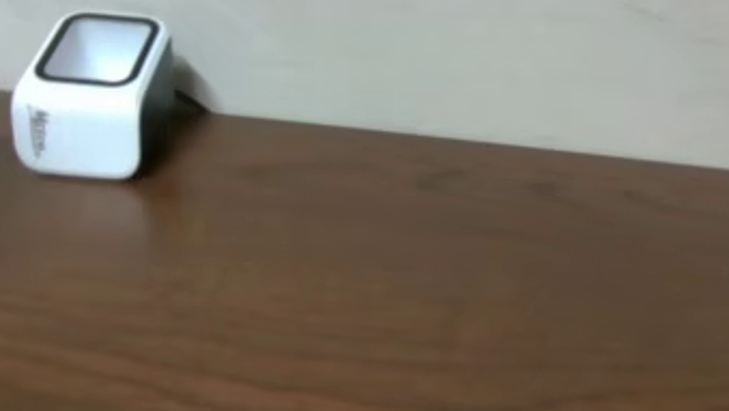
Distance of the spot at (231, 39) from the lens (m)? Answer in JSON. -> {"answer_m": 0.587}
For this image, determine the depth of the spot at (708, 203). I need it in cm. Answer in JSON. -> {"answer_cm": 51.6}
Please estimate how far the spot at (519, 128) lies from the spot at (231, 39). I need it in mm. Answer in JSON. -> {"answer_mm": 250}
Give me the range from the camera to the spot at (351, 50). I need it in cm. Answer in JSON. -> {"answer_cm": 57.7}
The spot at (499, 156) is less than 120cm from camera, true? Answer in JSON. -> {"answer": true}
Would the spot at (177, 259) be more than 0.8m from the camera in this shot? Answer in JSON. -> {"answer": false}
